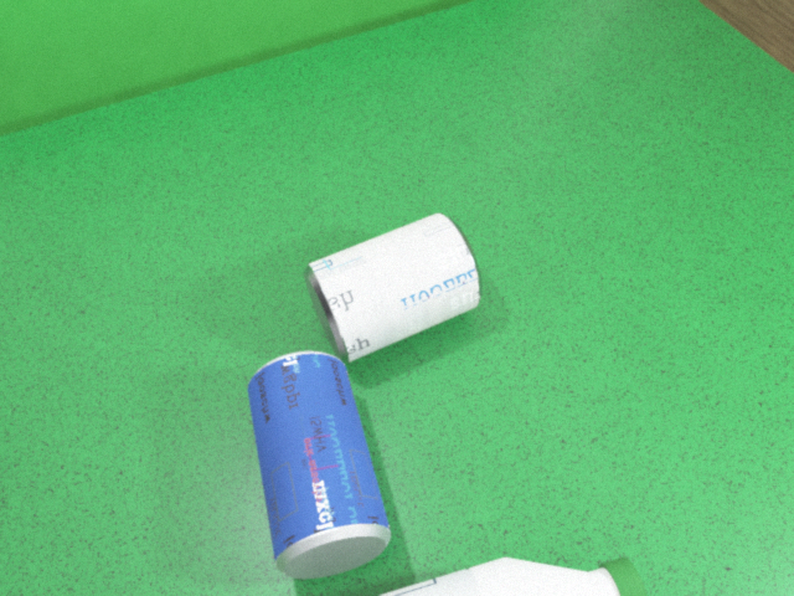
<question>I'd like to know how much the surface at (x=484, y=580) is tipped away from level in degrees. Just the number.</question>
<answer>37</answer>
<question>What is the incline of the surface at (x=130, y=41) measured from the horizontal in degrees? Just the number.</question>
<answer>90</answer>
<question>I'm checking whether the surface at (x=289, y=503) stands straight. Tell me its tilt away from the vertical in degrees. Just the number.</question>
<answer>61</answer>
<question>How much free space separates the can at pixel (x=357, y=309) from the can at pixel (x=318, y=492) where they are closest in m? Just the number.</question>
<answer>0.008</answer>
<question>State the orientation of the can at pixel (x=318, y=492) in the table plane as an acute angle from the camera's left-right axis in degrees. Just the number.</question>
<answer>74</answer>
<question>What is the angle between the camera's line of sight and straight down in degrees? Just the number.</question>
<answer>37</answer>
